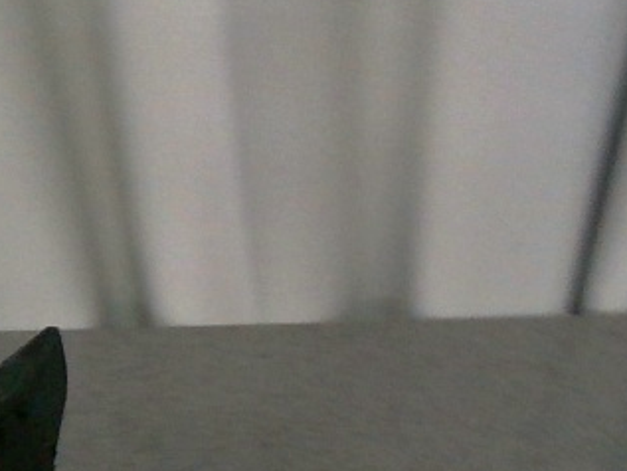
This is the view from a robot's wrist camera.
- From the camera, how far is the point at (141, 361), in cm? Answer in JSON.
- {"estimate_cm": 55.1}
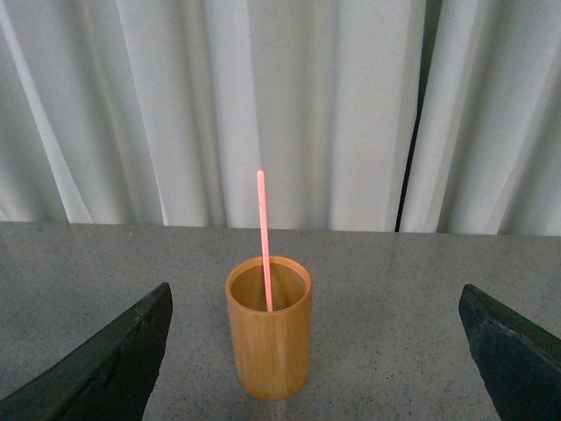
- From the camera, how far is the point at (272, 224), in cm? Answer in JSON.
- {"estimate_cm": 64.4}
